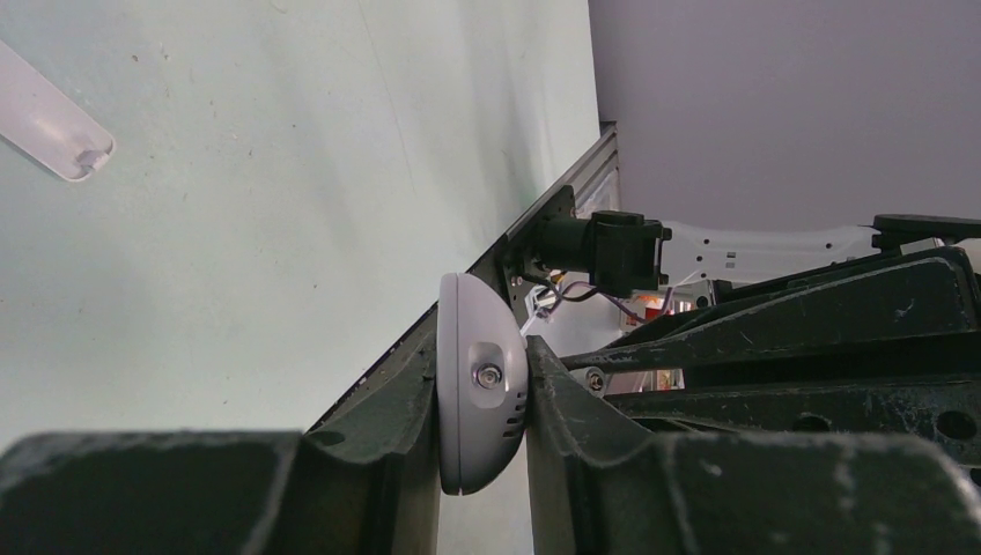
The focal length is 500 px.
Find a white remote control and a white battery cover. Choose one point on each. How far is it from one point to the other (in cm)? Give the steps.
White remote control: at (481, 392), depth ≈ 9.9 cm
White battery cover: at (46, 120), depth ≈ 20.1 cm
Difference in the image plane ≈ 19.9 cm
Depth difference = 20.1 − 9.9 = 10.2 cm
Total distance = √(difference in the image plane² + depth difference²) = √(19.9² + 10.2²) = 22.4 cm
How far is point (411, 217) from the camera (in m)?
0.405
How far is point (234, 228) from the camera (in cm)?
27.5
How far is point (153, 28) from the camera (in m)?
0.230
